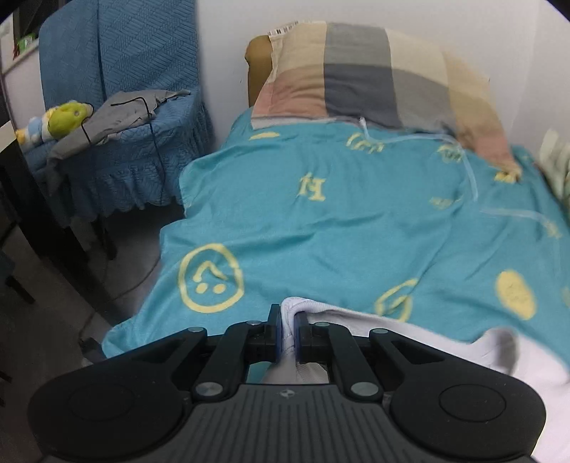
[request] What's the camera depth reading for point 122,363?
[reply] Approximately 62 mm.
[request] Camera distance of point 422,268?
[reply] 253 mm or so.
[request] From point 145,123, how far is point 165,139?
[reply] approx 65 mm
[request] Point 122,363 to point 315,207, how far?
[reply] ~271 mm
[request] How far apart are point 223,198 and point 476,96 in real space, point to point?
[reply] It's about 736 mm.
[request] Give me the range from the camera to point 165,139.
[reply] I'd say 525 mm.
